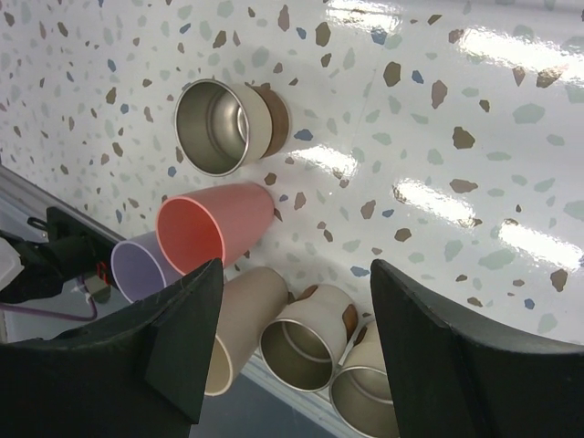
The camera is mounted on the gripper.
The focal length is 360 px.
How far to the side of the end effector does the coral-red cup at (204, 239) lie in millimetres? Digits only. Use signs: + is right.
-93
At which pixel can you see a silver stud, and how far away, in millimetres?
not visible
